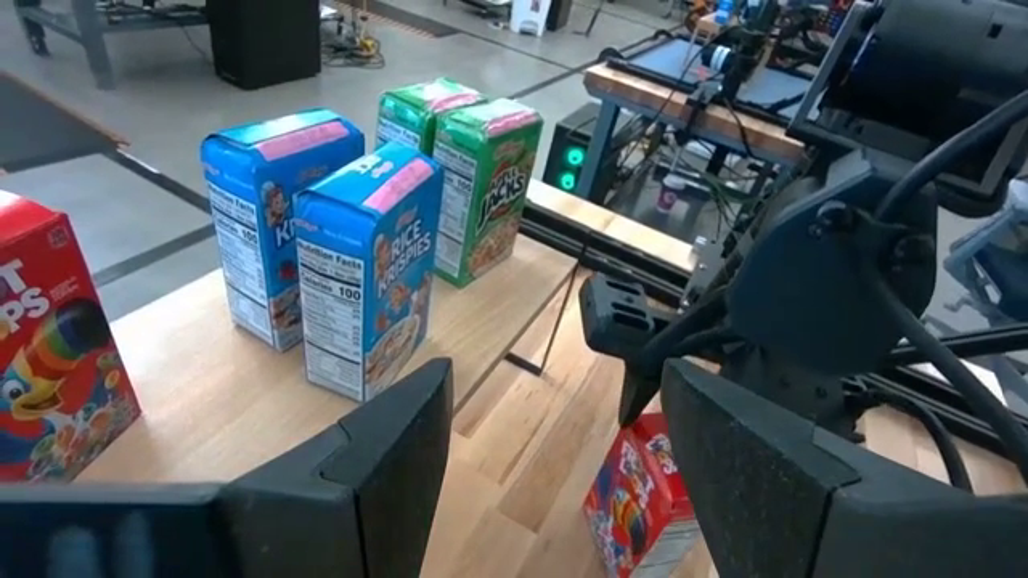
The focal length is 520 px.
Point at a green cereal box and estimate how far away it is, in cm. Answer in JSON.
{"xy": [487, 134], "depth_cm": 32.8}
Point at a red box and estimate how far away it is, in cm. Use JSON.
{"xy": [69, 407], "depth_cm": 21.7}
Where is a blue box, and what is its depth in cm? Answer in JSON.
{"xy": [265, 158], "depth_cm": 24.3}
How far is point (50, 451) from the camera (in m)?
0.215
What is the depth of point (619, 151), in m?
2.348
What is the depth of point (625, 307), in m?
0.285
